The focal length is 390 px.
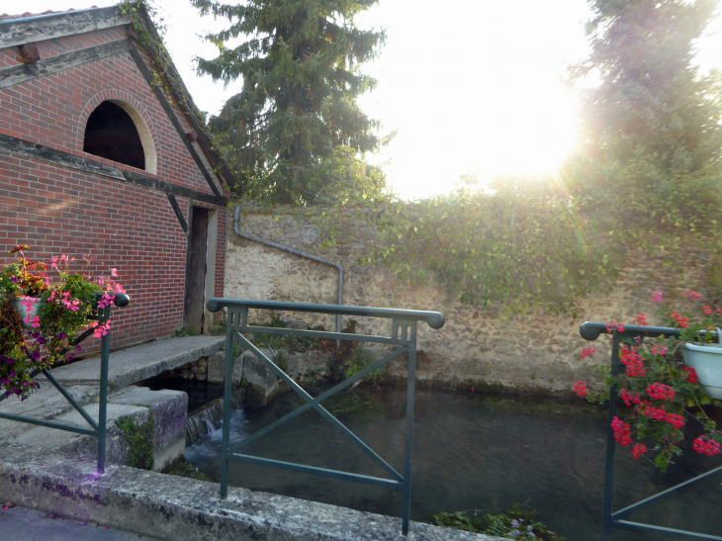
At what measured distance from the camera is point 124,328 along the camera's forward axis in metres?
5.09

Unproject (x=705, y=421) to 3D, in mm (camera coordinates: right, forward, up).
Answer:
(1489, 1688, -654)

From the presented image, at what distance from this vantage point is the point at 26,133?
12.7ft

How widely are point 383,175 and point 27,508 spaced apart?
7199 millimetres

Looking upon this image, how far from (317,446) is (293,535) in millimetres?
2526

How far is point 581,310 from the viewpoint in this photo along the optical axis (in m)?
5.46

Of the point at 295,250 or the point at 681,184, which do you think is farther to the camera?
the point at 295,250

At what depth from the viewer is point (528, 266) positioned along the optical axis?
546cm

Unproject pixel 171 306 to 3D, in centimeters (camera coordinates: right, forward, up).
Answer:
(-288, 594, -54)

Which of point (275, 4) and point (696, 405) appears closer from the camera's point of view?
point (696, 405)

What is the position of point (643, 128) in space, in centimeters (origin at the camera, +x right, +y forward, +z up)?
(590, 816, 298)

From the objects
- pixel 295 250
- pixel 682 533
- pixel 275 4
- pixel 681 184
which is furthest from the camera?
pixel 275 4

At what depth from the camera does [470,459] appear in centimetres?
386

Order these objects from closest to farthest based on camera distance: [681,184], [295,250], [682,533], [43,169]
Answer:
[682,533], [43,169], [681,184], [295,250]

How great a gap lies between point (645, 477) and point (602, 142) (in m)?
7.62

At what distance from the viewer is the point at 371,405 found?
5.24 m

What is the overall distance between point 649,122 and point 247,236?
8.35 meters

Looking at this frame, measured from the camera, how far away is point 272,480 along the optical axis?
11.2 feet

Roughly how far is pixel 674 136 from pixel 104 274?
9.95 meters

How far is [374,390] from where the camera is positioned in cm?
581

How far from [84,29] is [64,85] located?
740 mm

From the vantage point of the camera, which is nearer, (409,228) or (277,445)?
(277,445)

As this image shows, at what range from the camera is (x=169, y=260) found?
19.3ft
